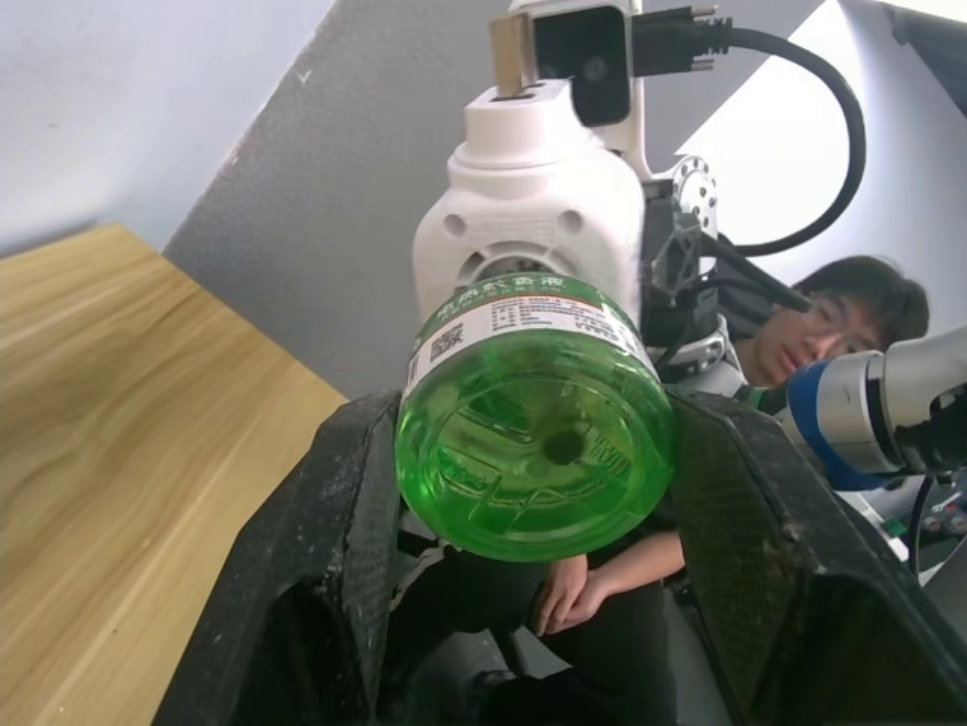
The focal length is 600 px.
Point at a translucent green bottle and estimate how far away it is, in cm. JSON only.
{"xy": [535, 437], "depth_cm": 9.6}
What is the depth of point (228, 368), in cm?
46.9
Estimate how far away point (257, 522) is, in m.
0.067
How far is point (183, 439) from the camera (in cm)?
38.2
